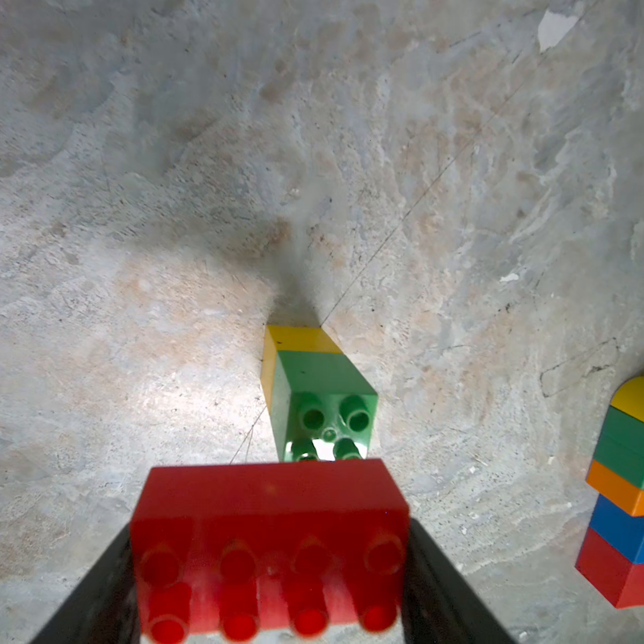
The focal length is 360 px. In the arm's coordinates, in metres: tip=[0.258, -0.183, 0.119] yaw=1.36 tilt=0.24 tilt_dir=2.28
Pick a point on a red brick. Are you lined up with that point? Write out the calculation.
Red brick: pixel (266, 495)
Spot straight below the gripper: (272, 533)
Offset right in the picture ≈ -0.002 m
Offset up in the picture ≈ 0.014 m
Picture right, in the arm's axes = (cos(yaw), sin(yaw)) = (cos(1.36), sin(1.36)) = (0.209, 0.978)
Picture up, in the arm's axes = (-sin(yaw), cos(yaw)) = (-0.978, 0.209)
Move = offset right × picture right + offset up × picture up = -0.002 × (0.209, 0.978) + 0.014 × (-0.978, 0.209) = (-0.014, 0.001) m
Target = tip + move = (0.258, -0.183) + (-0.014, 0.001) = (0.244, -0.182) m
Length of the move = √((-0.014)² + 0.001²) = 0.014 m
Lined up (within 0.02 m)? 0.014 < 0.02, so yes
